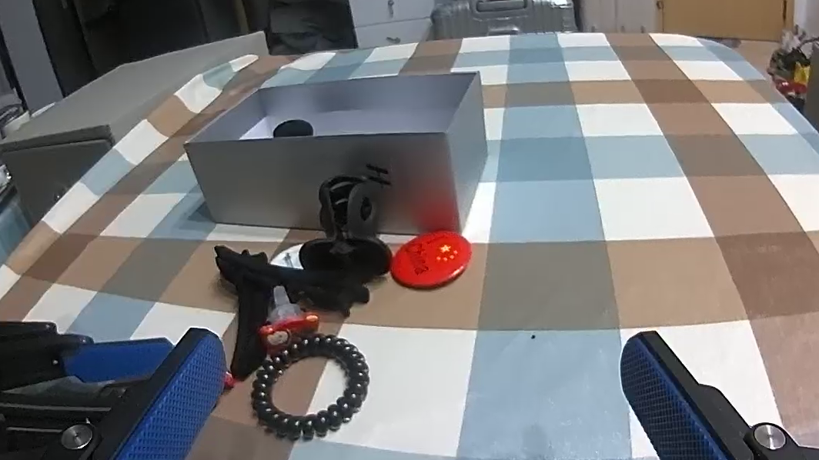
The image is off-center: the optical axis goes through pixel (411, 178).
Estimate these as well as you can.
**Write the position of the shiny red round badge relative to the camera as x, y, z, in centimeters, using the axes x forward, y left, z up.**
[24.2, -0.6, -3.2]

